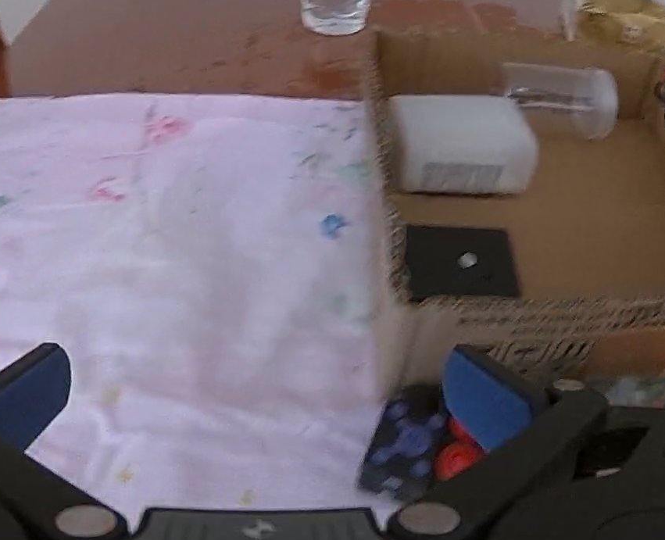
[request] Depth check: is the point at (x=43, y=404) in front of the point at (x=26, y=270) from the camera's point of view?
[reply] Yes
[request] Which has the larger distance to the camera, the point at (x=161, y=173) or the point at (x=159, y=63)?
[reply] The point at (x=159, y=63) is further.
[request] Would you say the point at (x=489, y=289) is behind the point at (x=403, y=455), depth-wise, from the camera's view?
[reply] Yes
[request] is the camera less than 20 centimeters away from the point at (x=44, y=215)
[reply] No
